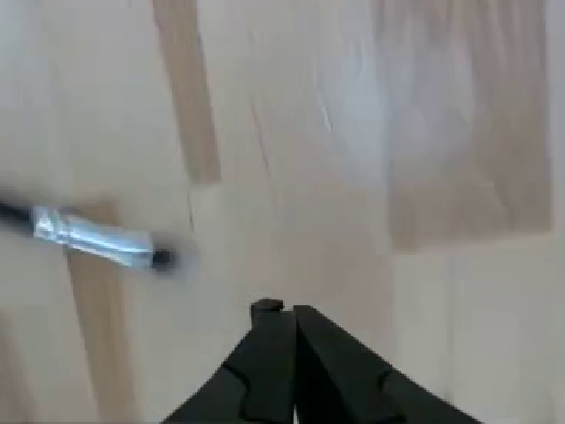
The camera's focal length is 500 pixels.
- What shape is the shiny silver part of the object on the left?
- It is long and narrow, like a tube.
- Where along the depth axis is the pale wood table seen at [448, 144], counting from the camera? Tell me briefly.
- Looks like 0.135 m.
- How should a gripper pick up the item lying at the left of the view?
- Grip it gently across its middle.
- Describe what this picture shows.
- A black gripper points at a pale wooden surface with darker patches, and a blurry silver and black object lies at the left.
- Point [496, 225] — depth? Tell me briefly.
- 0.140 m.
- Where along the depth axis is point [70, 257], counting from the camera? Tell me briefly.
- Maybe 0.124 m.
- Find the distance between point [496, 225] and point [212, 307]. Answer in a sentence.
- I'd say 0.079 m.
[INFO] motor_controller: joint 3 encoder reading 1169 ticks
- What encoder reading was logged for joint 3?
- The logged reading for joint 3 was 1169 ticks.
